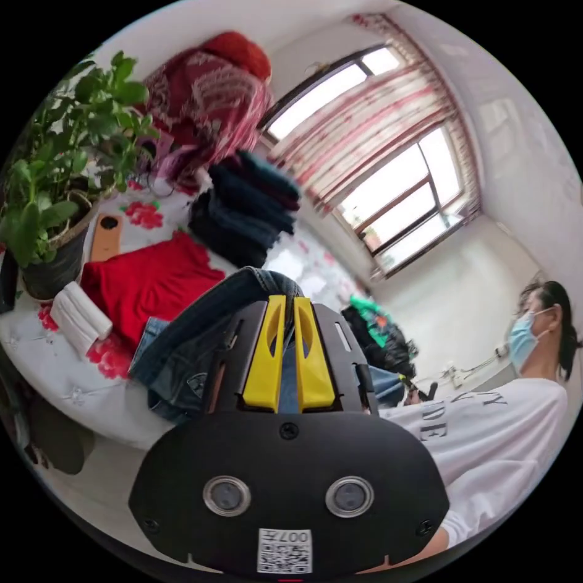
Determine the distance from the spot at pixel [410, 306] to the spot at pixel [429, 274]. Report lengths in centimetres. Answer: 59.5 centimetres
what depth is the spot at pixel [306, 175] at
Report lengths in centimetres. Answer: 156.6 centimetres
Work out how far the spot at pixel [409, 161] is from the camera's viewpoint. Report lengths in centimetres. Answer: 162.1 centimetres
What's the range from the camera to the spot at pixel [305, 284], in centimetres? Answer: 110.5 centimetres
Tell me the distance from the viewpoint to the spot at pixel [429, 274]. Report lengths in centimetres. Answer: 218.6 centimetres
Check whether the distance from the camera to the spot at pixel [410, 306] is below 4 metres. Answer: yes
